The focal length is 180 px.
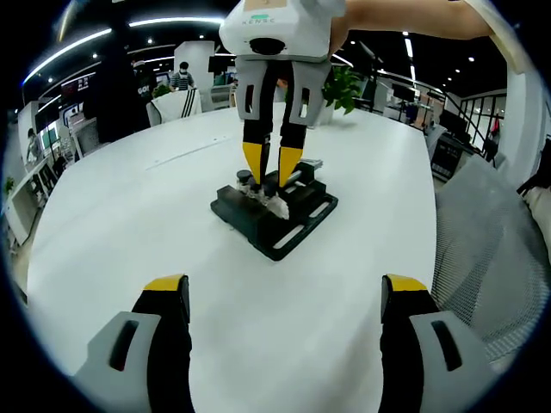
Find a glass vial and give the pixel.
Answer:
[278,207]

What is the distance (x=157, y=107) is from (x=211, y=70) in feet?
10.788

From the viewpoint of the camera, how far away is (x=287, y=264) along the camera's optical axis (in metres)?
0.188

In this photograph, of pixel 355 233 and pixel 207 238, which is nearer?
pixel 207 238

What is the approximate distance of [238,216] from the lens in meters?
0.201

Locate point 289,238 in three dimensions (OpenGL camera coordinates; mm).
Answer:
(9, -48, -218)

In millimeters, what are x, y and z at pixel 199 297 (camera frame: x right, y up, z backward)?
(-81, -96, -146)

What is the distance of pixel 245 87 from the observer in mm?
141

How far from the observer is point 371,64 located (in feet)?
5.228

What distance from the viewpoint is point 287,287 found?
165 millimetres

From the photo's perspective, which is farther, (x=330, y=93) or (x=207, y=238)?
(x=330, y=93)

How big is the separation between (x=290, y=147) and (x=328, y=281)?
0.457ft

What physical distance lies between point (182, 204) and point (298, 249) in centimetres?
19.1

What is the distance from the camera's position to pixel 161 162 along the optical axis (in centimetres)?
38.8

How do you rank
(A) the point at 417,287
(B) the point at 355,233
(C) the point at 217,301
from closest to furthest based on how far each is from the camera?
(A) the point at 417,287
(C) the point at 217,301
(B) the point at 355,233

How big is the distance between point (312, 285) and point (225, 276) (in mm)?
89

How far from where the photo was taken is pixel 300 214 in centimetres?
24.5

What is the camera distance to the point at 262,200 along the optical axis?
0.201 metres
